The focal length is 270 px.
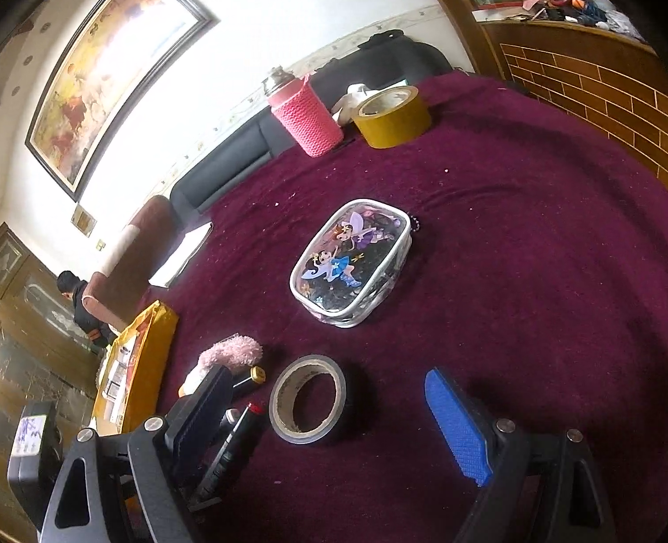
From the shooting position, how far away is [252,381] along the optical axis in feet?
0.638

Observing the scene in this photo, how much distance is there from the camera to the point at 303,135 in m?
0.434

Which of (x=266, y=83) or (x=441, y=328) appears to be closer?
(x=441, y=328)

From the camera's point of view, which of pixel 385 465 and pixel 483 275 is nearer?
pixel 385 465

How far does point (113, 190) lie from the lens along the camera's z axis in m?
1.605

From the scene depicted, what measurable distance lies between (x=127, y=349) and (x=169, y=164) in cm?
170.8

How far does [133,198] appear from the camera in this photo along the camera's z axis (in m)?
1.700

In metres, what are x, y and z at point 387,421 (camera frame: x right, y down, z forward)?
(0.031, 0.084, 0.134)

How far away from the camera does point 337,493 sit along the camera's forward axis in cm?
11.6

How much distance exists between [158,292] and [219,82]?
1.442m

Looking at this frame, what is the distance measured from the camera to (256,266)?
329 mm

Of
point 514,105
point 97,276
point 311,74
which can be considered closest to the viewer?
point 514,105

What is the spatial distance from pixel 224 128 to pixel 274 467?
5.976 ft

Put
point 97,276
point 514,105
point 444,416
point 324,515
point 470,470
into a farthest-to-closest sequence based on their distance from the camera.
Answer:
point 97,276, point 514,105, point 324,515, point 444,416, point 470,470

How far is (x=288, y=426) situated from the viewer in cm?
15.1

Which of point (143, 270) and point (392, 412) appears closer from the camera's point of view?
point (392, 412)

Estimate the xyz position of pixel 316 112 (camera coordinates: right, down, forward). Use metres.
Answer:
(-0.028, -0.270, 0.405)

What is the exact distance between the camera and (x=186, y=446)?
6.3cm

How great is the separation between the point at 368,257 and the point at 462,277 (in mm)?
66

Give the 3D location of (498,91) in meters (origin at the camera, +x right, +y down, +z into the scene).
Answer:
(0.243, -0.274, 0.282)

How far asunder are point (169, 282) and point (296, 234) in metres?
0.344

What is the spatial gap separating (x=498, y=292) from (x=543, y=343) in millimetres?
44

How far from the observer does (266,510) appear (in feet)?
0.406
